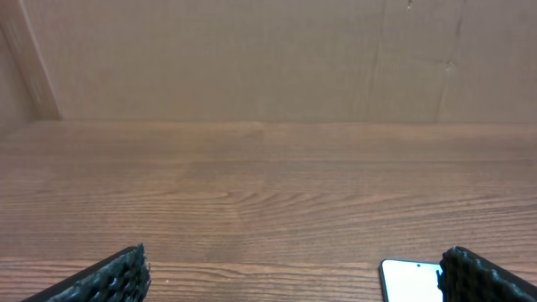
<question>How far off is the phone from the hand's fingertips? (Unit: millimeters) Number only.</question>
<answer>221</answer>
